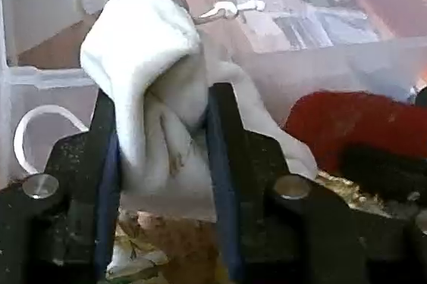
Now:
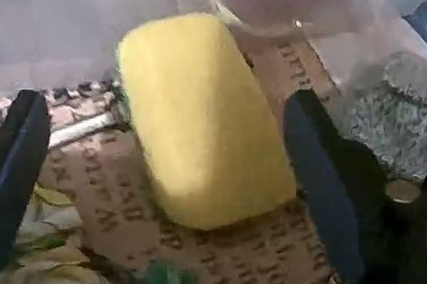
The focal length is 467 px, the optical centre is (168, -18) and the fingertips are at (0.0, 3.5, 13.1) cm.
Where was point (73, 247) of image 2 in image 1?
[162, 277]
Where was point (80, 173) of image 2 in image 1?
[151, 229]
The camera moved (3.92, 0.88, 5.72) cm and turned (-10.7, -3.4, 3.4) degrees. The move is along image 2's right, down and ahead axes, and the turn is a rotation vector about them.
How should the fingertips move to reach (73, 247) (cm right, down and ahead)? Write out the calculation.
Same point in image 1: (162, 277)
Lens distortion: too large to triangulate
Depth by eye ≈ 11.1 cm
Right of the camera ≈ -2.6 cm
Down from the camera ≈ 7.3 cm
From the fingertips = (right, down, depth) − fingertips = (-2.6, 7.3, 11.1) − (0.0, 3.5, 13.1) = (-2.6, 3.8, -2.0) cm
Between the fingers? no
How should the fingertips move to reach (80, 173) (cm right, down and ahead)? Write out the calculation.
Same point in image 1: (151, 229)
Lens distortion: noticeable, but triangulation still works here
Corrected for the turn = (151, 229) rotated by (10.7, 3.4, -3.4) degrees = (190, 126)
Parallax in x = 190 − 80 = 110 px
Pixels from centre = 190 − 168 = 22 px
Depth = (focal length × move right − pixels from centre × move ahead) / parallax = (467 × 3.92 − 22 × 5.72) / 110 = (1830.64 − 125.84) / 110 = 1704.8 / 110 = 15.5 cm
Right of the camera ≈ -3.2 cm
Down from the camera ≈ 6.8 cm
From the fingertips = (right, down, depth) − fingertips = (-3.2, 6.8, 15.5) − (0.0, 3.5, 13.1) = (-3.2, 3.3, 2.4) cm
Between the fingers? no
